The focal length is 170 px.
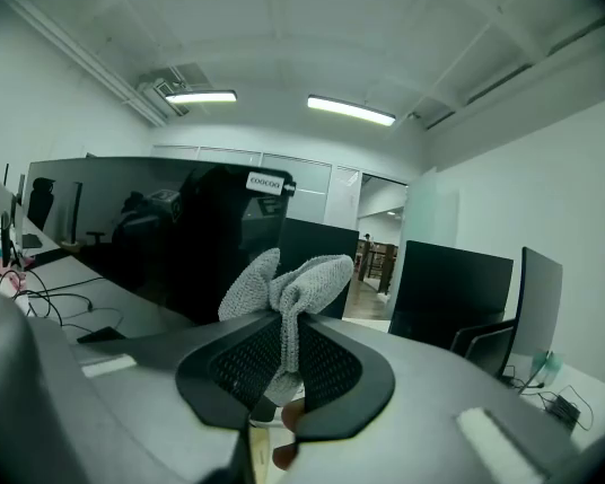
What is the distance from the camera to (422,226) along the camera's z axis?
7.217 feet

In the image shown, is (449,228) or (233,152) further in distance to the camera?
(233,152)

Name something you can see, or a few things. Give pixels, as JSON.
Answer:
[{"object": "grey cloth", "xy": [289, 282]}]

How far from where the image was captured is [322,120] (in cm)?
248.3

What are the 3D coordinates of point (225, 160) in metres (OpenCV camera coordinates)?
(-1.282, -1.345, 2.475)

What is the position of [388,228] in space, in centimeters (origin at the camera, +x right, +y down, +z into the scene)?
(149.1, -21.8, 277.2)

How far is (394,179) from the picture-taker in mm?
2625

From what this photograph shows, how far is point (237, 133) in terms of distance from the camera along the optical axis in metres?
2.445

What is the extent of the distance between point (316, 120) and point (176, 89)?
8.983 feet

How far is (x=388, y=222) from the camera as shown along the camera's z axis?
2.763 metres

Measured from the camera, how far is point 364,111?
1.715 metres

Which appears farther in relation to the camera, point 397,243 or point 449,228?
point 397,243

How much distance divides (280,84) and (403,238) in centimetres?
340.6

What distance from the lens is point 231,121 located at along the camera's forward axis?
241.7cm

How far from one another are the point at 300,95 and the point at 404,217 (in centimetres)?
282.7

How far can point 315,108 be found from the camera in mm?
2454

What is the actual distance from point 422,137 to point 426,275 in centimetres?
357.0
